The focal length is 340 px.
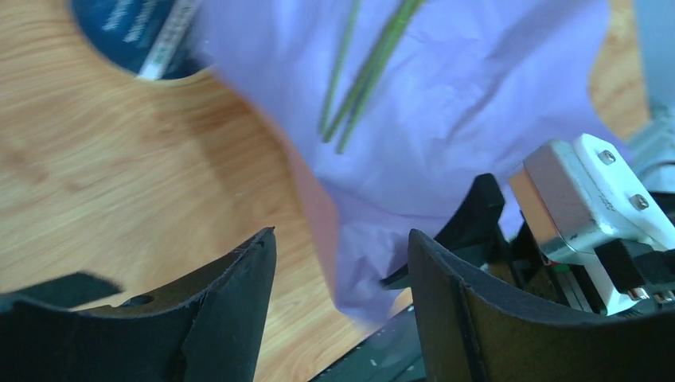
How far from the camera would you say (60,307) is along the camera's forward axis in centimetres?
24.7

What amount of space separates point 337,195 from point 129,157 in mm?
176

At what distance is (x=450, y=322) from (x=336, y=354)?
297 mm

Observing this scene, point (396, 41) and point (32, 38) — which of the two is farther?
point (396, 41)

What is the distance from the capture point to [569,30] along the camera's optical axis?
438 mm

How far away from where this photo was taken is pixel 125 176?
0.26m

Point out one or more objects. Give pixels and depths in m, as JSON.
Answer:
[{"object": "paper", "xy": [454, 119], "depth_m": 0.385}, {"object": "tape roll", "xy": [131, 33], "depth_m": 0.220}]

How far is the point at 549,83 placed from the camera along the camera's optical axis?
1.461 feet

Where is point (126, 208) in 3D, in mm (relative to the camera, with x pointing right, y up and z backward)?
(-166, -11, -262)

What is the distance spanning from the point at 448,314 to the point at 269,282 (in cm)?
7.0

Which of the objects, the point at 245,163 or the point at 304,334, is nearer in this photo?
the point at 245,163

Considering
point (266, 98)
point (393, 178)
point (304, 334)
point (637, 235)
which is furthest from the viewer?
point (393, 178)

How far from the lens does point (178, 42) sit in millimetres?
232

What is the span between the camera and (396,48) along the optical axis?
1.148 ft

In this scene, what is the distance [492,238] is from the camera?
21.2 centimetres

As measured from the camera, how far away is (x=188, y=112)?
27.4cm

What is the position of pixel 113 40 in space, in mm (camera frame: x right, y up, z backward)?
(-147, 98, -216)

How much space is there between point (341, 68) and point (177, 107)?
0.15m
